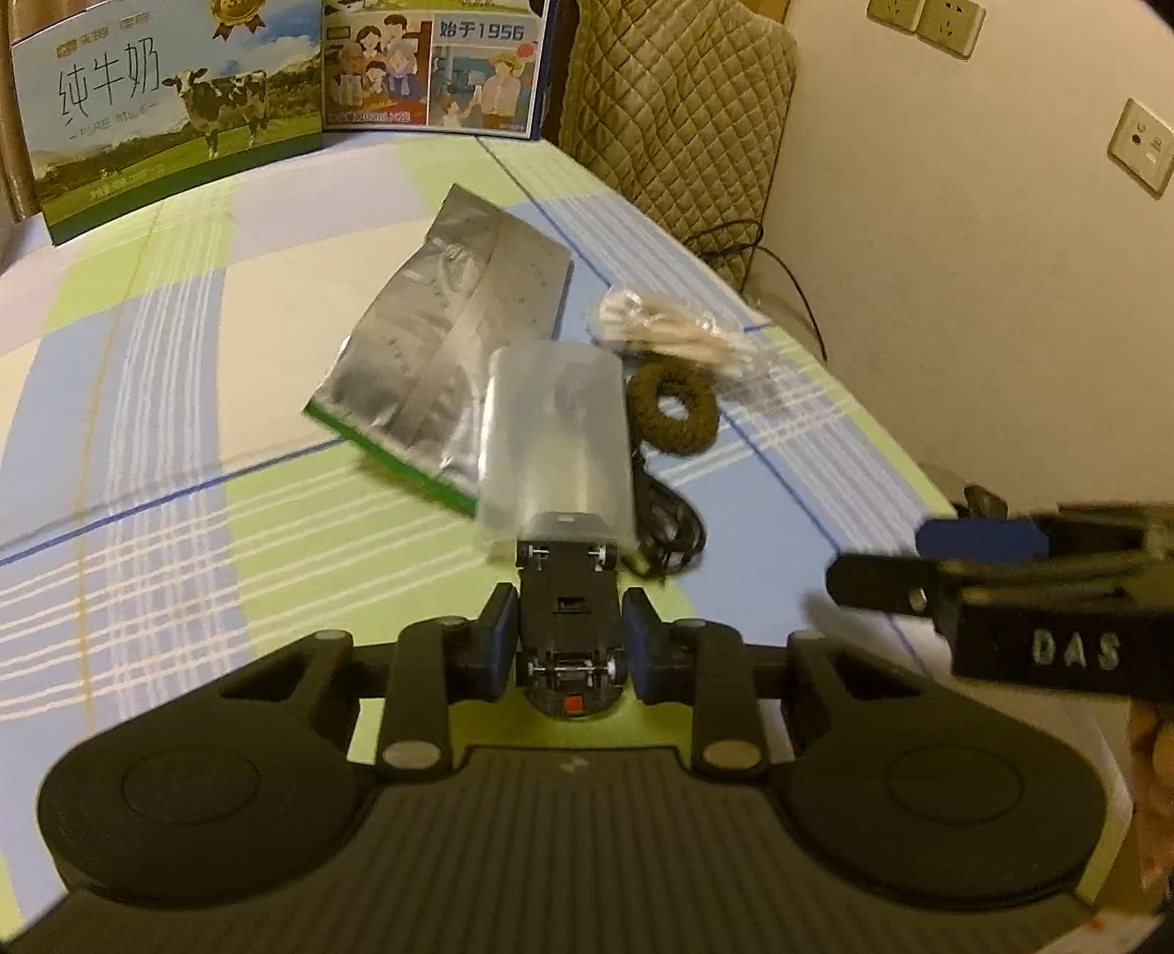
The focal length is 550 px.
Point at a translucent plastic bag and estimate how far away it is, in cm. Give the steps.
Position in the image: (555, 441)
Opposite edges: (480, 452), (629, 444)
Size in pixels = √((629 − 480)² + (452 − 444)²) = 149 px
Actual size ≈ 5.2 cm
Distance from the camera = focal length × actual size / size in pixels = 550 × 5.2 / 149 = 19.2 cm
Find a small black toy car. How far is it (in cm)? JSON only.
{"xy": [571, 646], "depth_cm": 14.4}
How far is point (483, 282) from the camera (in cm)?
21.2
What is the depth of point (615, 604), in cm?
15.2
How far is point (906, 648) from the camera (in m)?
0.185
